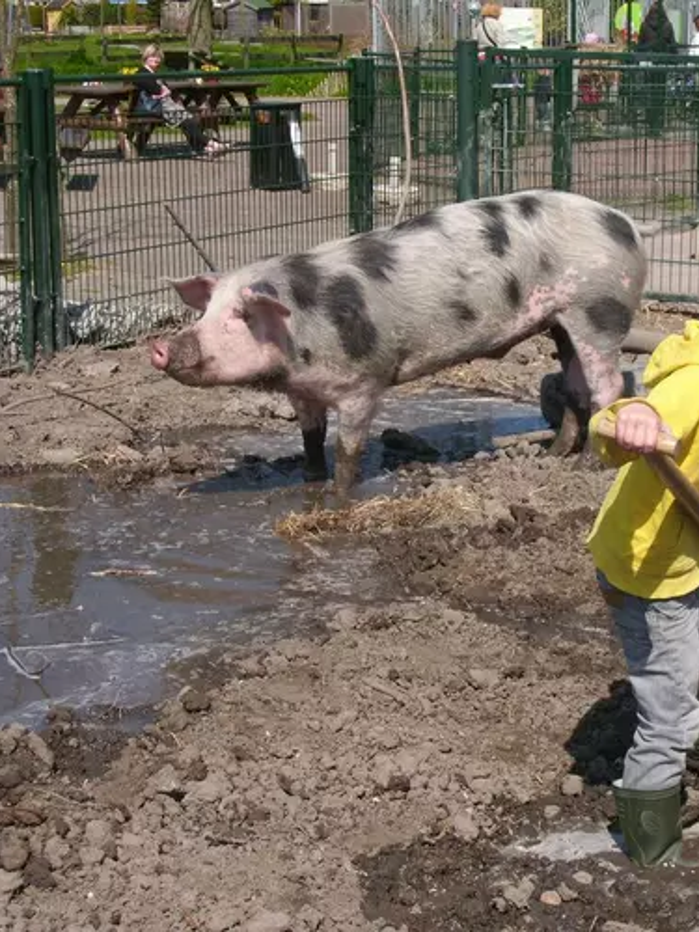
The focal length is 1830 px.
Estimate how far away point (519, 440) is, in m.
8.641
